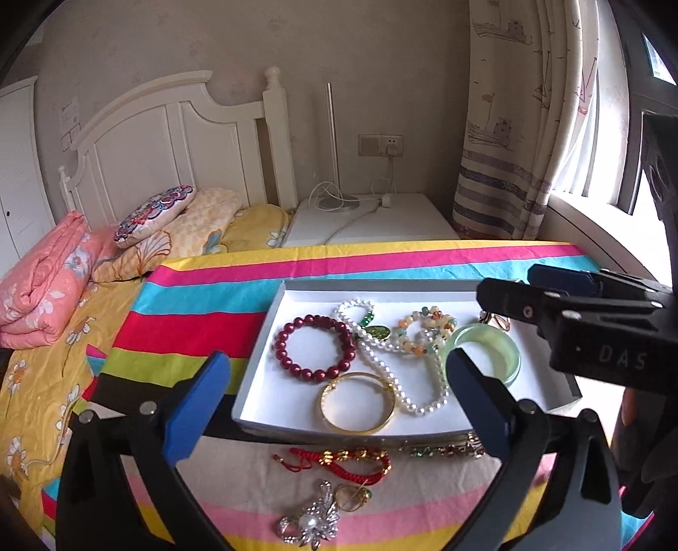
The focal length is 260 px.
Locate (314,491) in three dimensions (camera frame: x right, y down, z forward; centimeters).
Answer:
(-1.6, 15.0, 14.0)

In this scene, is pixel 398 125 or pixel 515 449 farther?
pixel 398 125

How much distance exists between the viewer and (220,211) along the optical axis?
853mm

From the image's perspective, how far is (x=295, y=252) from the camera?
0.40 meters

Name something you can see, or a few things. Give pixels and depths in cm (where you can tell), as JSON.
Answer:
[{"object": "shallow rectangular tray", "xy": [268, 339], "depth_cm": 24.5}, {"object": "green oval pendant", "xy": [377, 333], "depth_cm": 24.7}, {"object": "gold ring", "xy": [352, 496]}]

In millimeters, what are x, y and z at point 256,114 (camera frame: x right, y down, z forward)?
(-301, -613, 794)

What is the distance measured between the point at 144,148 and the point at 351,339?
124.8 centimetres

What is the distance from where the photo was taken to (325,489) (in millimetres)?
141

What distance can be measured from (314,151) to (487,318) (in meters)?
0.91

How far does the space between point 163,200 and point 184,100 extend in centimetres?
44.1

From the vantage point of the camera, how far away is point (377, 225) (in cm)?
77.8

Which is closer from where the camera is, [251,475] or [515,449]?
[515,449]

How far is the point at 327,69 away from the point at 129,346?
1.01m

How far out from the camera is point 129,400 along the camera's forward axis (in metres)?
0.19

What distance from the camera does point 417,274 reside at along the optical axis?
1.111 ft

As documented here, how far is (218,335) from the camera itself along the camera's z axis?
10.59 inches

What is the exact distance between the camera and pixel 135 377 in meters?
0.22
